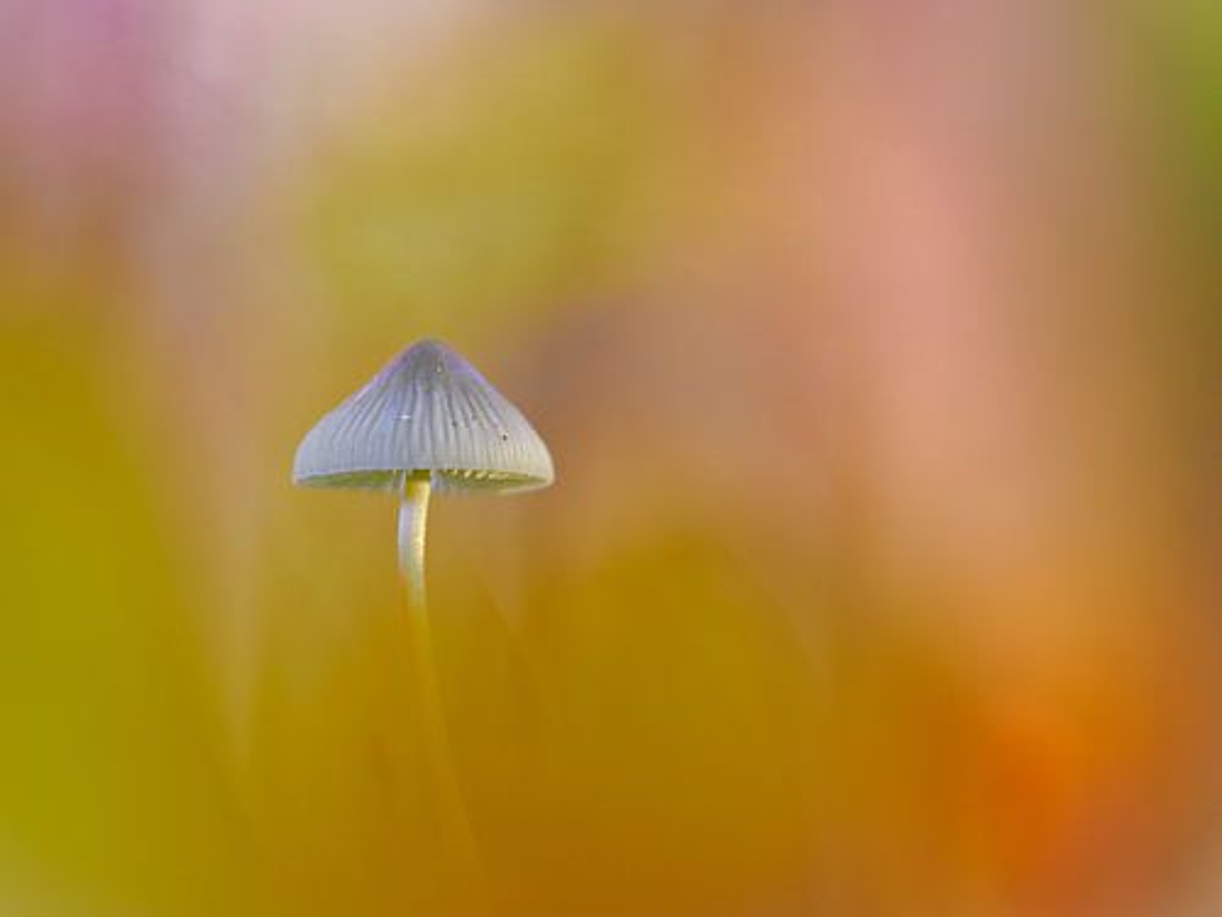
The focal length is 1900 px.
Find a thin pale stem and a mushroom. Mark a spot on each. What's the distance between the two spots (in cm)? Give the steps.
Thin pale stem: at (428, 678), depth ≈ 11.5 cm
Mushroom: at (411, 463), depth ≈ 10.3 cm
Difference in the image plane ≈ 1.3 cm
Depth difference = 11.5 − 10.3 = 1.2 cm
Total distance = √(difference in the image plane² + depth difference²) = √(1.3² + 1.2²) = 1.8 cm
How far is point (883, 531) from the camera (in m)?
0.116
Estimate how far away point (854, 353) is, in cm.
11.7
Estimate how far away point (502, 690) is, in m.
0.116
